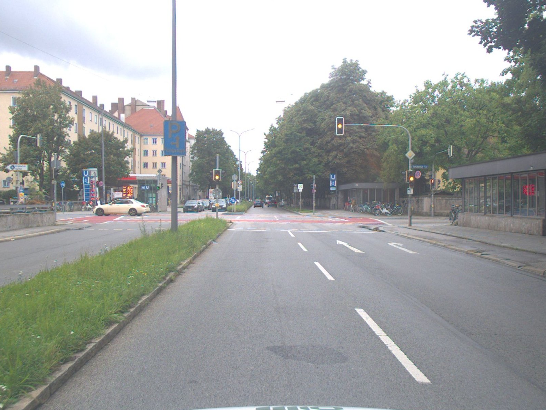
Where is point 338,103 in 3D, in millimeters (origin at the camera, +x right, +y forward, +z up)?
(8739, 73387, 12903)

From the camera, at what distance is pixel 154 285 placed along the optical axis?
27.6 feet

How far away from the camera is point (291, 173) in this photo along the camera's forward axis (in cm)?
7136

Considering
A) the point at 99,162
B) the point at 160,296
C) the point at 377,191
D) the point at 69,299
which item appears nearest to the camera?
the point at 69,299

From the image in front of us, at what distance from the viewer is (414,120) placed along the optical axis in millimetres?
51217

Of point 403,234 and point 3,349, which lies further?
point 403,234

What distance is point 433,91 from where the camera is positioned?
170 ft

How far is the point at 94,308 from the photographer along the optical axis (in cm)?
580

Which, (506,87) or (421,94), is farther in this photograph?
(421,94)

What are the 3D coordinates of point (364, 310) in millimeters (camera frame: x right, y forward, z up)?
(1279, 7747, -1414)

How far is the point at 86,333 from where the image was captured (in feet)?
17.2

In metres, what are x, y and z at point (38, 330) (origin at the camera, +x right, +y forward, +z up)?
(-2.05, 4.81, -1.05)

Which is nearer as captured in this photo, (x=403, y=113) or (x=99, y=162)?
(x=403, y=113)

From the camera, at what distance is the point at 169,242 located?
40.5ft

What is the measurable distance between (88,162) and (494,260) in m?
66.6

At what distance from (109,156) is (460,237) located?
61.9 m

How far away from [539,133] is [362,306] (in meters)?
20.3

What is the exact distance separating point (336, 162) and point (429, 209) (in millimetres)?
20681

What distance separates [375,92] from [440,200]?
26.4 meters

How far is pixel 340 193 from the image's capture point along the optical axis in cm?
7192

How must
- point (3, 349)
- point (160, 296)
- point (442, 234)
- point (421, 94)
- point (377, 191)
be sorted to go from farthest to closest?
point (377, 191) → point (421, 94) → point (442, 234) → point (160, 296) → point (3, 349)

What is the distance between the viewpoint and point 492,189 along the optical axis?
29.8 metres

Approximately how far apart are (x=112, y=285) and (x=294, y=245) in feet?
37.5
